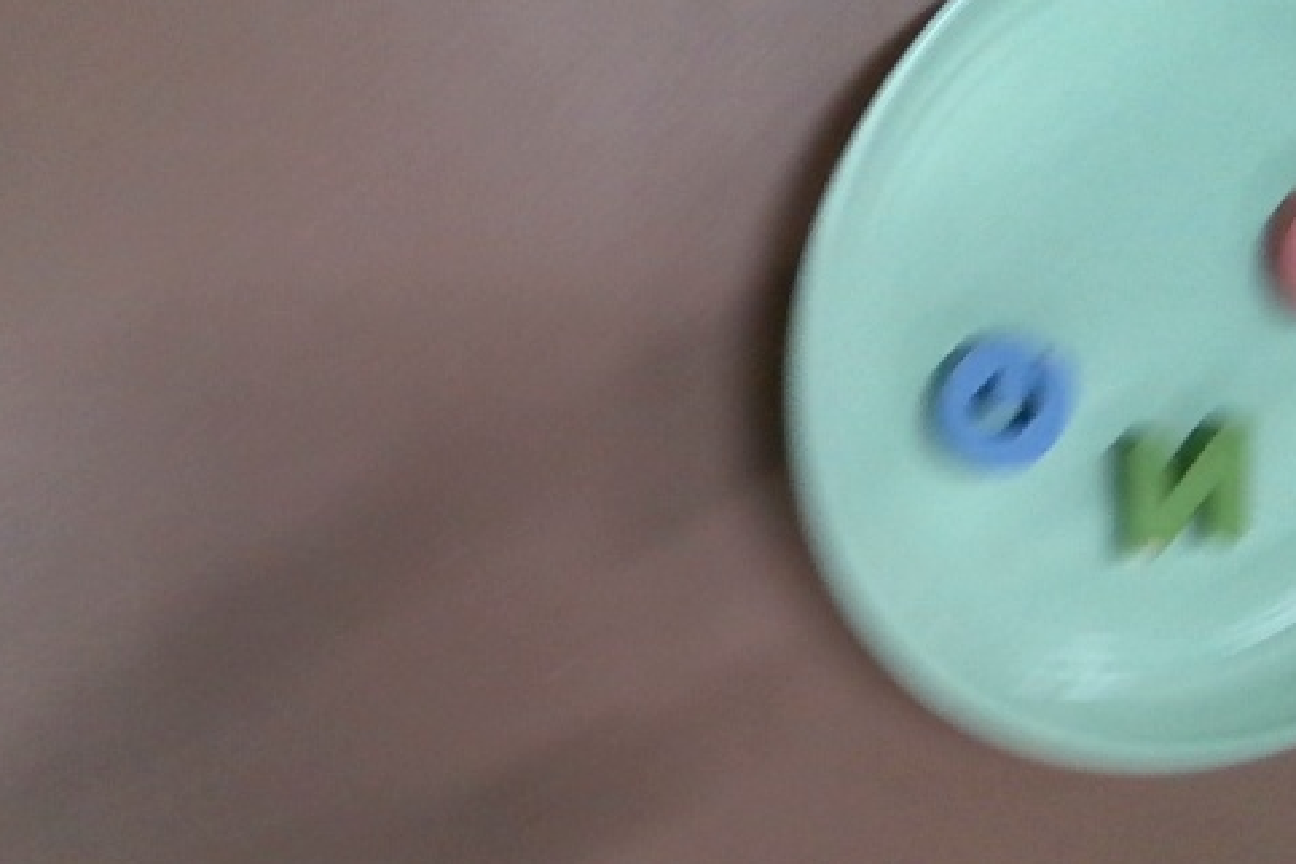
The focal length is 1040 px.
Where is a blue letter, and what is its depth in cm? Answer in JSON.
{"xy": [996, 398], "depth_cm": 24.1}
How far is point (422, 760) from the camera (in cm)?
26.3
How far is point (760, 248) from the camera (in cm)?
23.5
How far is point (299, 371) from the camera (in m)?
0.235
